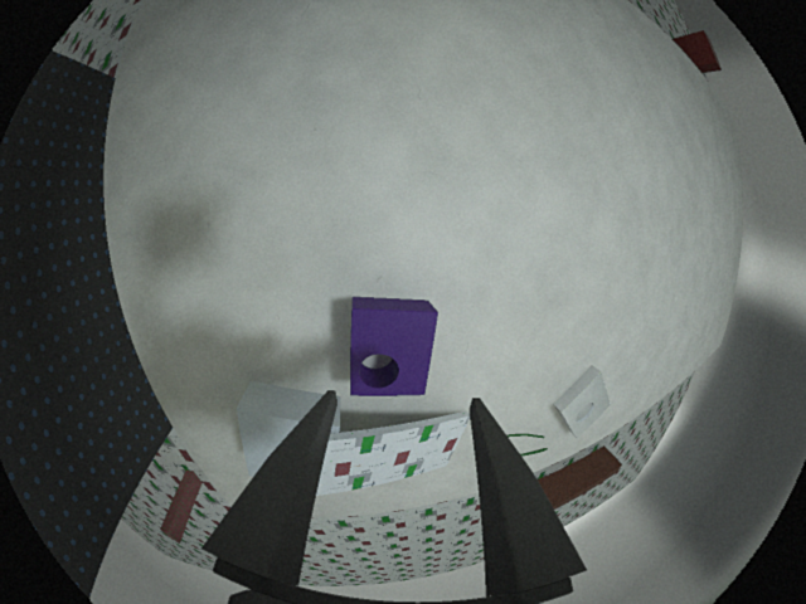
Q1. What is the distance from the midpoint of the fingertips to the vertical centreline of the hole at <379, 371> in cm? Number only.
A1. 2.3

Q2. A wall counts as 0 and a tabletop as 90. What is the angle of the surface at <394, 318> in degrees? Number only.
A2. 90

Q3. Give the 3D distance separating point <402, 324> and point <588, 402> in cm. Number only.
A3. 26.6

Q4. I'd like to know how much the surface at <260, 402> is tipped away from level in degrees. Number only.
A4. 90

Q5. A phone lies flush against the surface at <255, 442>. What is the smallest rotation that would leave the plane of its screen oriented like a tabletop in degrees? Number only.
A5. 0

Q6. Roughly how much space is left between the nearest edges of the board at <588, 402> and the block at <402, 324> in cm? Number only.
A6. 18.1

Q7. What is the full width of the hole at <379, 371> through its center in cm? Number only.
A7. 2.8

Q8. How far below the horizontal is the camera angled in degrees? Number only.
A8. 70

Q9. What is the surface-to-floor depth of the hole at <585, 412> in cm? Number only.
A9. 0.4

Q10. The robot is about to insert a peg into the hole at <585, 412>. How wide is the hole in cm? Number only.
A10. 3.1

